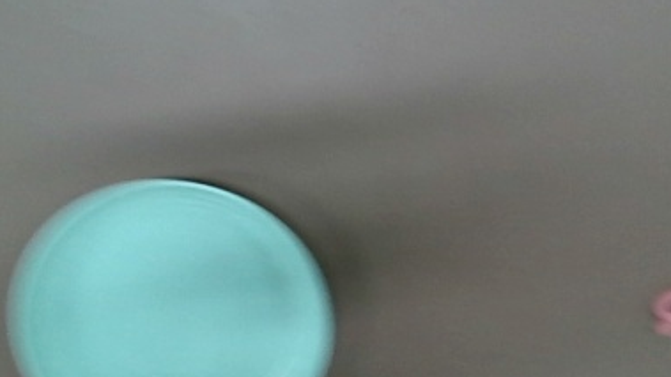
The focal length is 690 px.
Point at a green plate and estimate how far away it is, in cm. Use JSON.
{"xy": [172, 307], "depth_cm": 45.8}
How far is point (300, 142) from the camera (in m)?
0.441
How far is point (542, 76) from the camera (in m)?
0.439
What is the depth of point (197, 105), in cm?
43.2
